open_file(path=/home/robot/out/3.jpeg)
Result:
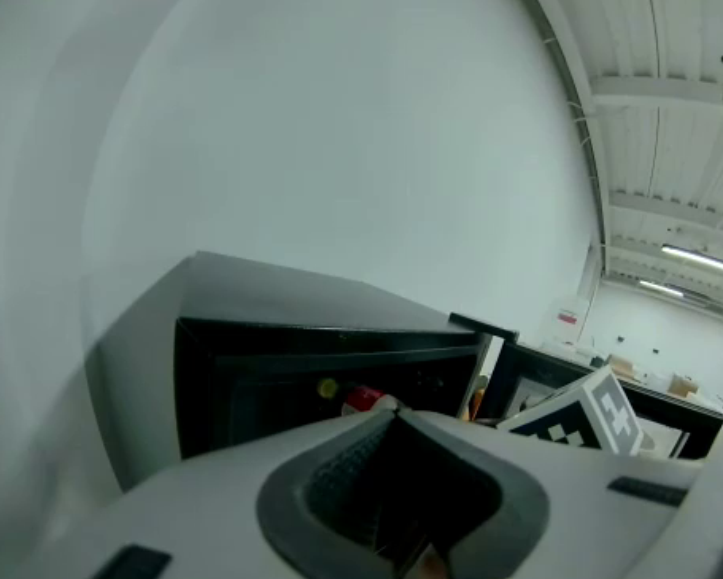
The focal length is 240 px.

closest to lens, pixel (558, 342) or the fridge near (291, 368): The fridge near (291, 368)
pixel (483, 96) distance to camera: 652 millimetres
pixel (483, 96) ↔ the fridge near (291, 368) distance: 1014 millimetres
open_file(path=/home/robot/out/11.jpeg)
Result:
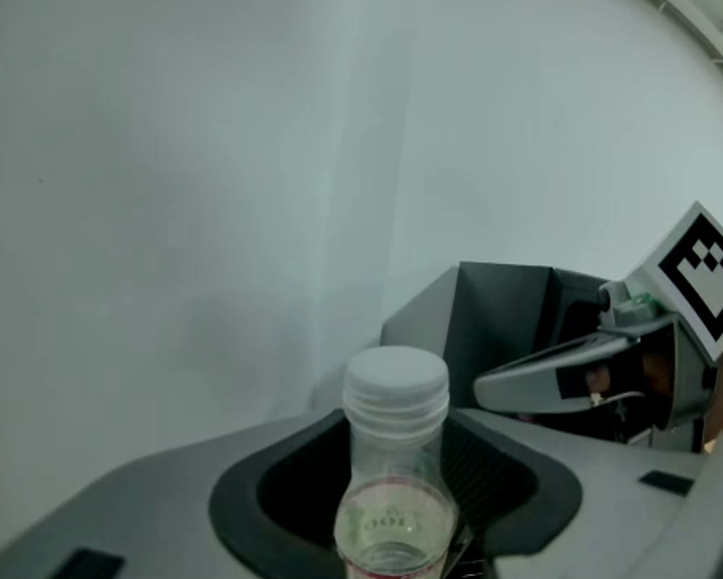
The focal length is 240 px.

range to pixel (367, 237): 522 millimetres
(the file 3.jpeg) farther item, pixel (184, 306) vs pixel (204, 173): Pixel (204, 173)
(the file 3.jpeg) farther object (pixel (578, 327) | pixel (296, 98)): Pixel (578, 327)
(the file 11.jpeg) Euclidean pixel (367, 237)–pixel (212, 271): 353 millimetres
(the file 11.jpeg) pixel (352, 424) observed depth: 85 millimetres
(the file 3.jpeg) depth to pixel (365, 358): 191 millimetres
